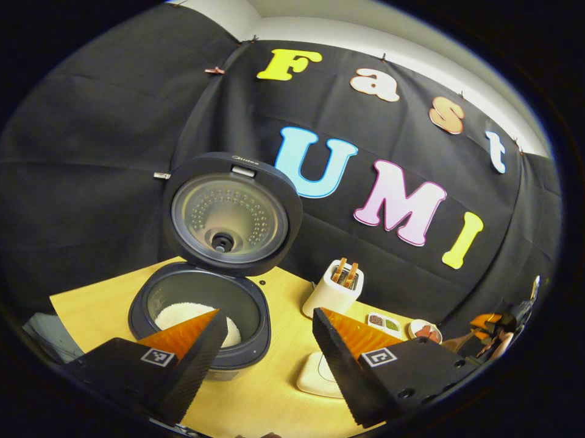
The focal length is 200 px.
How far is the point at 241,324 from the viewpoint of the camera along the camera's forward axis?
336 millimetres

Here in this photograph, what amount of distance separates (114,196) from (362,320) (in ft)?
3.761

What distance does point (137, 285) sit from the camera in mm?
374

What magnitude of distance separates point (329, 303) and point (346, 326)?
0.438 meters

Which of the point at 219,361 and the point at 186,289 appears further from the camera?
the point at 186,289

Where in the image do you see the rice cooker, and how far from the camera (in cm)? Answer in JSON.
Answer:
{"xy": [246, 302], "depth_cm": 33.9}

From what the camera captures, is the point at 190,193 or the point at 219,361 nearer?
the point at 219,361

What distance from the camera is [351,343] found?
0.277 ft

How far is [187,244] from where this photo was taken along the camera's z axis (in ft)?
1.105

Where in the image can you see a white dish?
[315,374]

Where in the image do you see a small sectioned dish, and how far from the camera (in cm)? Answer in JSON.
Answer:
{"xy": [384, 323], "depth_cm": 57.3}

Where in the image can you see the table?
[270,396]

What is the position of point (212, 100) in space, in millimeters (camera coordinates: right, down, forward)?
(-405, -735, 802)

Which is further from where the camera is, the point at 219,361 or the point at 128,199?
the point at 128,199

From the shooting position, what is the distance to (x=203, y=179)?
0.257 metres

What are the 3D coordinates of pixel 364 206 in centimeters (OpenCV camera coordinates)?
(29.5, -5.8, 76.1)

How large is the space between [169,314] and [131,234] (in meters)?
0.698

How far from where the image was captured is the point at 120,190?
1.932ft

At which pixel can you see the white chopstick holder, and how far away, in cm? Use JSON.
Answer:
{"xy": [333, 292], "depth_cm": 49.1}

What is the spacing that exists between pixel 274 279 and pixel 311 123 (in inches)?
29.74

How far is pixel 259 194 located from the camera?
28.6cm

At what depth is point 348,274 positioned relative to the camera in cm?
55.1
